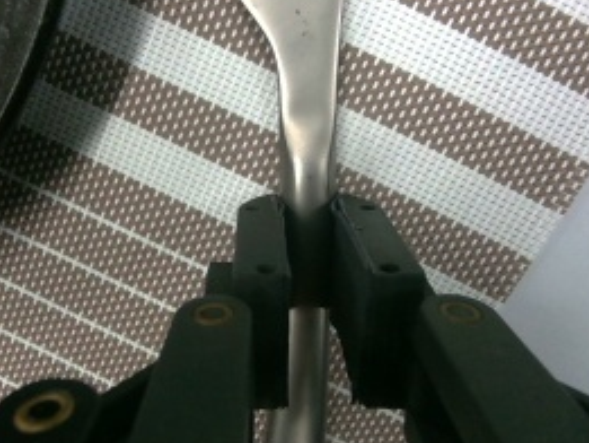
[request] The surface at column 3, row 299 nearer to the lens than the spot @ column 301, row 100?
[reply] no
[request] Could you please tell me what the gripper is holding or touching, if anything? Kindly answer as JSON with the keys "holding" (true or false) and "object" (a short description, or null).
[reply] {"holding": true, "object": "long silver metal utensil"}
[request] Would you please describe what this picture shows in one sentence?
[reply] A black two-fingered gripper is closed around a long silver metal utensil above a woven surface with brown and white stripes.
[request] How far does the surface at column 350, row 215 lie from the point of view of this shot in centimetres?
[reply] 8.9
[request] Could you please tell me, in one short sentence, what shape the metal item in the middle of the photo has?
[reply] It is long and narrow, widening towards the top of the photo.
